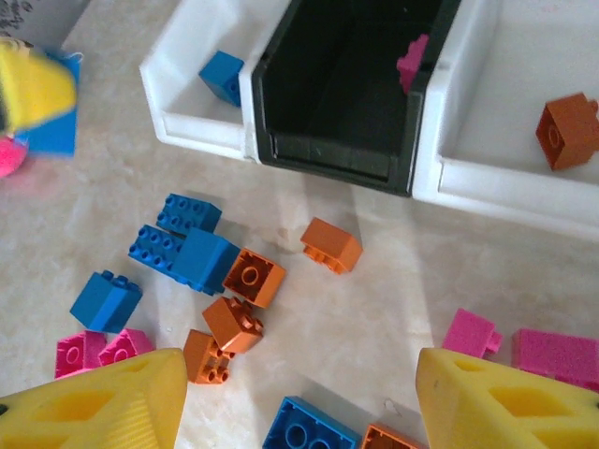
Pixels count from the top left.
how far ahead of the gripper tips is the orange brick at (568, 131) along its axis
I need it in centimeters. 13.9 cm forward.
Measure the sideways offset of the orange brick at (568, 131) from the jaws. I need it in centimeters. I'd say 15.1 cm to the right.
